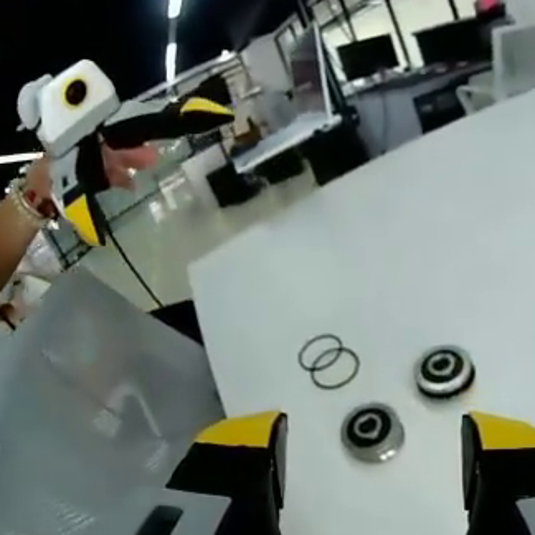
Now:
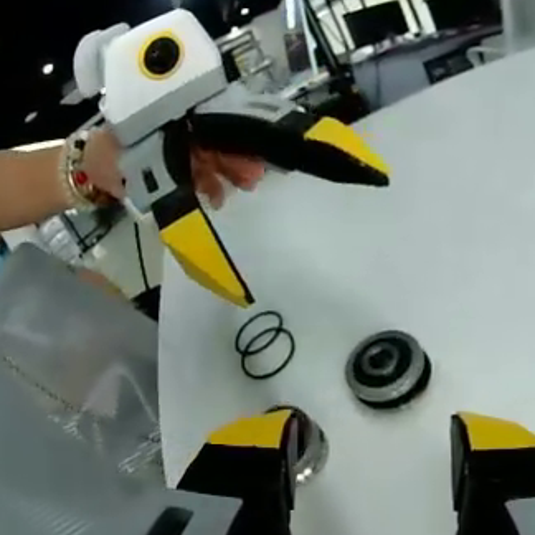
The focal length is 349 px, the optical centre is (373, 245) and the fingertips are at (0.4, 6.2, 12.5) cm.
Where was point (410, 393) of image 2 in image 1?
[464, 387]
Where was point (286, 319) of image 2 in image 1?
[344, 340]
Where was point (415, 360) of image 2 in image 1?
[465, 365]
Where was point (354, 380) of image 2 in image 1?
[422, 380]
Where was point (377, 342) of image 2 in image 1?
[436, 353]
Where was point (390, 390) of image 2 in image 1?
[451, 385]
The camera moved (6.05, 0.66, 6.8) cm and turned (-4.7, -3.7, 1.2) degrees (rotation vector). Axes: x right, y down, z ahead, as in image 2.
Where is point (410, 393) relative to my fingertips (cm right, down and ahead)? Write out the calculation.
In image 1: (464, 387)
Lens distortion: too large to triangulate
Depth ≈ 15.3 cm
Right of the camera ≈ 1.7 cm
Down from the camera ≈ 7.0 cm
Offset = (right, down, depth) − fingertips = (1.7, 7.0, 15.3) − (0.4, 6.2, 12.5) = (1.3, 0.8, 2.8) cm
Between the fingers? no
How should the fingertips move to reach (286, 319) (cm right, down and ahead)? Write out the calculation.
In image 1: (344, 340)
Lens distortion: small
Corrected for the turn = (344, 340) rotated by (4.7, 3.7, -1.2) degrees = (369, 310)
Shift in x = 369 − 286 = 83 px
Pixels from centre = 369 − 373 = -4 px
Depth = (focal length × move right − pixels from centre × move ahead) / shift = (349 × 6.05 − (-4) × 6.8) / 83 = (2111.45 − (-27.2)) / 83 = 2138.65 / 83 = 25.8 cm
Right of the camera ≈ -6.7 cm
Down from the camera ≈ 5.7 cm
Offset = (right, down, depth) − fingertips = (-6.7, 5.7, 25.8) − (0.4, 6.2, 12.5) = (-7.1, -0.5, 13.3) cm
Between the fingers? no
